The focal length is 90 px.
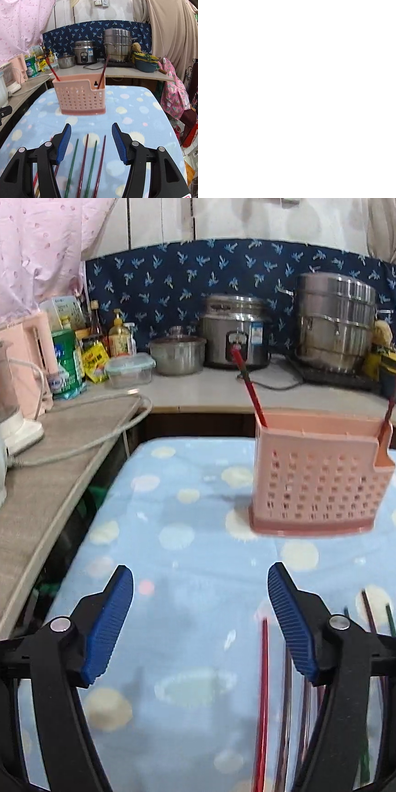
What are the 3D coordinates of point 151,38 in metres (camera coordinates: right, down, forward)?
(0.661, -0.735, 0.853)

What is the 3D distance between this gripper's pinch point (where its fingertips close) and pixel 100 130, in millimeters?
184

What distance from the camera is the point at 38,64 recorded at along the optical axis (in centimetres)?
83.6

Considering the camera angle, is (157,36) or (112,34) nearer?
(112,34)

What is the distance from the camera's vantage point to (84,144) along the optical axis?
257 mm

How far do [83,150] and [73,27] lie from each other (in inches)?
49.70

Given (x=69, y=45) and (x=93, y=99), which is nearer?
(x=93, y=99)

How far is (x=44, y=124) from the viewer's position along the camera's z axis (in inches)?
12.63

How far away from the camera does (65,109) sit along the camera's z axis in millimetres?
364

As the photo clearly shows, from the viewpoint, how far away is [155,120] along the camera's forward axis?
1.046 feet

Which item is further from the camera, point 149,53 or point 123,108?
point 149,53

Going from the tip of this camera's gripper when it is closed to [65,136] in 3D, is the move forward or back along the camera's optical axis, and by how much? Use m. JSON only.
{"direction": "back", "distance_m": 0.039}

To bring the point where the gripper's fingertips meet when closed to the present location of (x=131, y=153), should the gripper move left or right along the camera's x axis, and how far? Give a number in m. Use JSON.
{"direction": "right", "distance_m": 0.036}

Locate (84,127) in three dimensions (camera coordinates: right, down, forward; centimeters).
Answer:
(-4.8, 9.8, 31.2)

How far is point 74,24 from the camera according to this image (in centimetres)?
87.2

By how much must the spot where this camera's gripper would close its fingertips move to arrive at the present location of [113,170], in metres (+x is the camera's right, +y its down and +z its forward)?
(0.050, 0.137, 0.060)

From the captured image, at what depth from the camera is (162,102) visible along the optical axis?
32.22 inches

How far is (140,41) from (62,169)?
130.9 centimetres

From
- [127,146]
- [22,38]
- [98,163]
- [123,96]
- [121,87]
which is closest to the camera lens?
[127,146]

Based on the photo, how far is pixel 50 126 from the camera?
1.026ft

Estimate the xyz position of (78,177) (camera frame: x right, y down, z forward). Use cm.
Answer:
(-4.7, 19.5, 17.1)

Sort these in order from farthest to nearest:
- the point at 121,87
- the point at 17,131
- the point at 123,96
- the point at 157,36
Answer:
the point at 157,36, the point at 121,87, the point at 123,96, the point at 17,131

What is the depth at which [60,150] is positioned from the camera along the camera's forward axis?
0.067m

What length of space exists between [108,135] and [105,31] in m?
0.841

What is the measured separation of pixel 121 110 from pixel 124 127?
90 mm

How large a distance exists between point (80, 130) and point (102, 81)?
192 millimetres

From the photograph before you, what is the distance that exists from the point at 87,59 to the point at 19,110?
2.487ft
